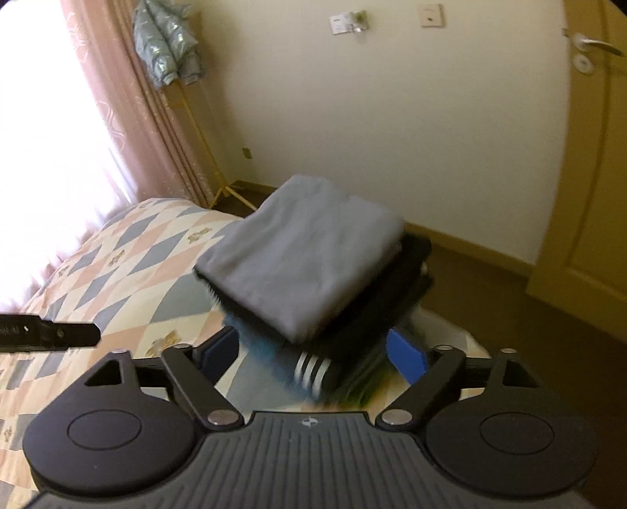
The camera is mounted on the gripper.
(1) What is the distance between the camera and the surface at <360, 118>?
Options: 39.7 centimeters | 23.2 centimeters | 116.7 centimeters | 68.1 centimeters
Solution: 116.7 centimeters
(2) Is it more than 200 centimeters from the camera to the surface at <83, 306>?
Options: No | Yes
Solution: No
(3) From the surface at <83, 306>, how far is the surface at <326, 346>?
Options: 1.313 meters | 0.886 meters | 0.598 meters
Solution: 0.886 meters
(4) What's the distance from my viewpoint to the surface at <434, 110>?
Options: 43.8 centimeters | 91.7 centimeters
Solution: 91.7 centimeters
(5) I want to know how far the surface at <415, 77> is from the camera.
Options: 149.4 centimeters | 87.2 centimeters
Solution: 87.2 centimeters
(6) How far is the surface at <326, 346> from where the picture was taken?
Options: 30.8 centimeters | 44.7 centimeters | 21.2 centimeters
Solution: 30.8 centimeters
